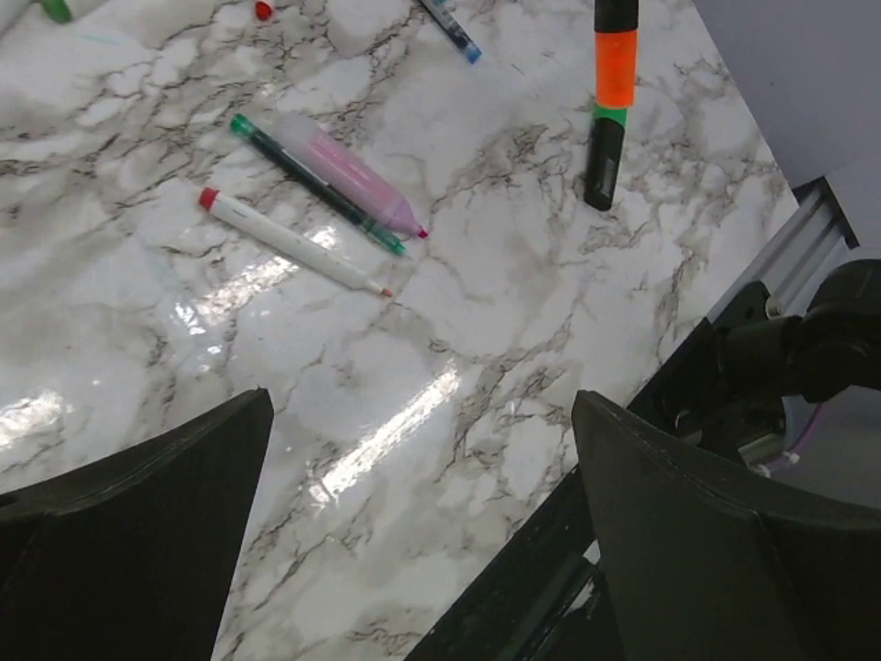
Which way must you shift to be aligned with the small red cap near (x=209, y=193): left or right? The answer is left.
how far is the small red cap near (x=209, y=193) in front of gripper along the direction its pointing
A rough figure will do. Roughly 6 inches ahead of the tips.
